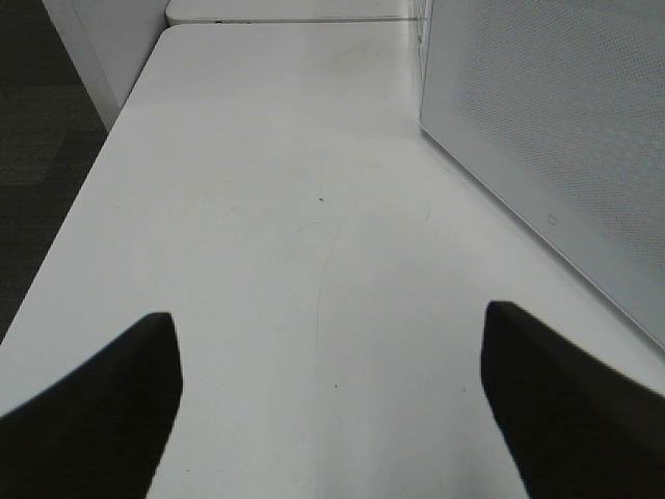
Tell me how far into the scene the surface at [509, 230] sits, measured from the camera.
~456mm
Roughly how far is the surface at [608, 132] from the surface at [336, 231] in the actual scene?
~227mm
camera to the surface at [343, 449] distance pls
~344mm
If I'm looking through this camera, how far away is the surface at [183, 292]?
~431mm
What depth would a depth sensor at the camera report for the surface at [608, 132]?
~338mm
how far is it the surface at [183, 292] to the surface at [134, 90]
~311mm
